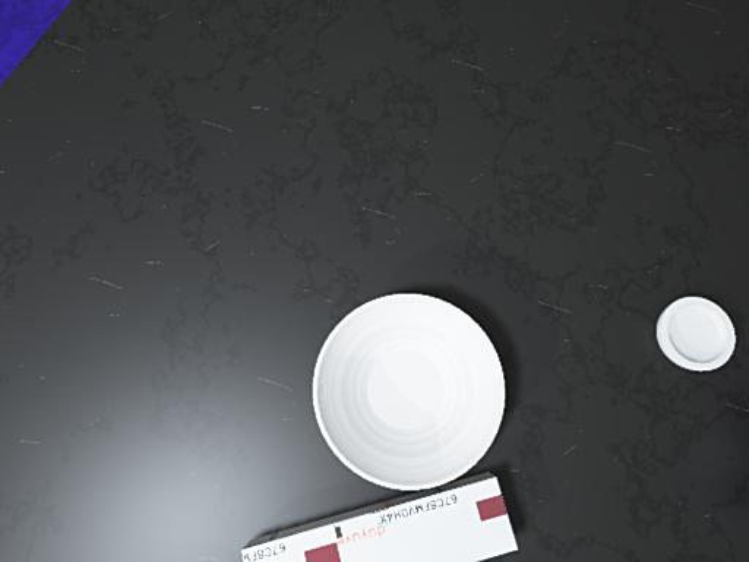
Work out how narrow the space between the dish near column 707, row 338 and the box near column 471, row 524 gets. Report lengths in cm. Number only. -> 15.4
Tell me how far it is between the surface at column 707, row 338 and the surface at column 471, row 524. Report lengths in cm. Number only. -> 21.9
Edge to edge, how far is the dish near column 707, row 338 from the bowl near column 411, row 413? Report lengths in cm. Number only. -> 12.7
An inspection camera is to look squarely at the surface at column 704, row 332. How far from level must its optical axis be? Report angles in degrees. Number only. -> 90
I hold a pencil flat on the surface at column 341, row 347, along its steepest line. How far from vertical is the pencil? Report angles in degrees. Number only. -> 42
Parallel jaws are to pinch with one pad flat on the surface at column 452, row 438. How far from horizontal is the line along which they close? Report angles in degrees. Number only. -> 46
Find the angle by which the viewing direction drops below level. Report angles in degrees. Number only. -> 77
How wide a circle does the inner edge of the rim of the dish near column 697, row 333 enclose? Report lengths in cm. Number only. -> 4.3
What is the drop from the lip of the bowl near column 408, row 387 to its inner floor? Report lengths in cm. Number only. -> 3.3
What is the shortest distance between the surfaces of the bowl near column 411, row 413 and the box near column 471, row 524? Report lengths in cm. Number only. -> 1.2
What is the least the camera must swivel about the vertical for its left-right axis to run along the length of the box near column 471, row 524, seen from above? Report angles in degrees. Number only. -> 15
